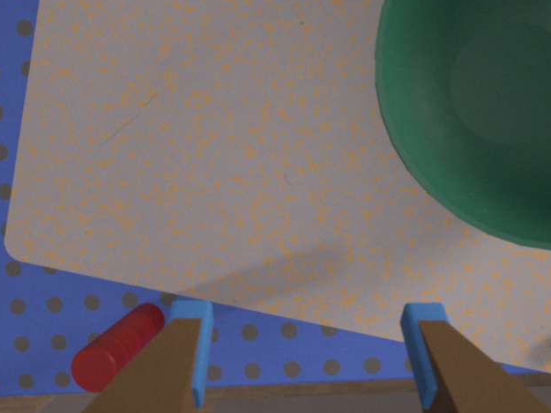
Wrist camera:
camera depth of the bowl near (476, 106) (meters) ... 0.260
the spot at pixel (302, 217) z-depth (meters) ... 0.275
depth at the cylinder near (115, 347) (meters) ... 0.220
the spot at pixel (388, 94) range from camera (meters) ... 0.229
farther from camera (the spot at pixel (398, 396) vs the spot at pixel (172, 43)) ... spot at pixel (398, 396)
